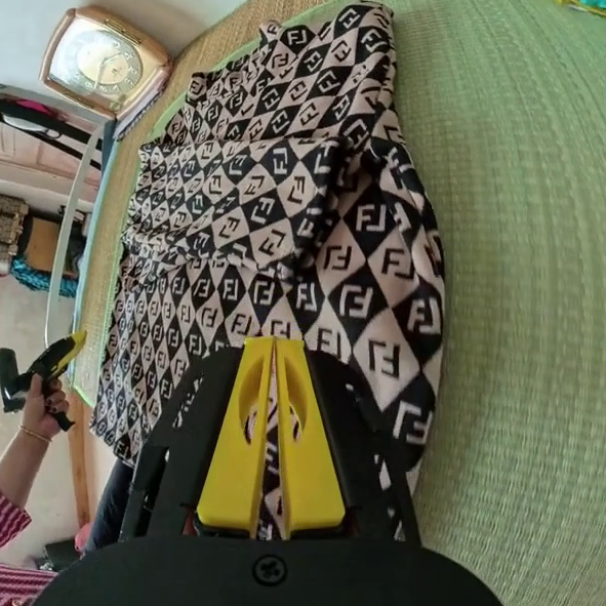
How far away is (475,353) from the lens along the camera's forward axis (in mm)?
160

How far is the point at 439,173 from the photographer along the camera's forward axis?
0.198 meters

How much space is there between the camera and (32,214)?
4.875 feet

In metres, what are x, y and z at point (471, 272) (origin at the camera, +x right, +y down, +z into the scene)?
(0.109, -0.023, 0.173)

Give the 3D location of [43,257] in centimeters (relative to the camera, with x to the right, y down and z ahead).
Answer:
(-191.4, -43.6, 159.7)

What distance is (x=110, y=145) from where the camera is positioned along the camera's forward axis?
0.837 m

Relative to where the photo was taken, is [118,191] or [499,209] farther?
[118,191]

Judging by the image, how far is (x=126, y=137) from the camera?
29.87 inches

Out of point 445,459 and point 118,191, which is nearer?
point 445,459

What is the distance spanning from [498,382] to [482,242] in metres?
0.089

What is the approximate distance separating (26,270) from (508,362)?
258.6 centimetres

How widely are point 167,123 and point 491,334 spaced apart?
2.254 feet

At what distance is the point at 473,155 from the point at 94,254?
0.860 metres

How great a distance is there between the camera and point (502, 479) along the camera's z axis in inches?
4.96

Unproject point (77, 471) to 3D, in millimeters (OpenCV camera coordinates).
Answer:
(-2465, 1770, 2127)

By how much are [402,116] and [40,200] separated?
2.393 meters

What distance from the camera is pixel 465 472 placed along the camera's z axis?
140 millimetres

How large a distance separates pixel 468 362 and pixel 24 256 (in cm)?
248.6

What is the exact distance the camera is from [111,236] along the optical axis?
613 millimetres

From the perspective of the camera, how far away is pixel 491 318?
6.27 inches
